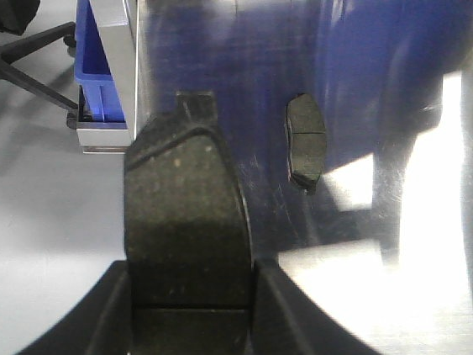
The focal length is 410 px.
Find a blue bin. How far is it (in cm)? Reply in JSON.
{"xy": [92, 73], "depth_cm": 84.3}
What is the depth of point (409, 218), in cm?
38.1
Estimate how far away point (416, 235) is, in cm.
37.3
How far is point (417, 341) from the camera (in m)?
0.336
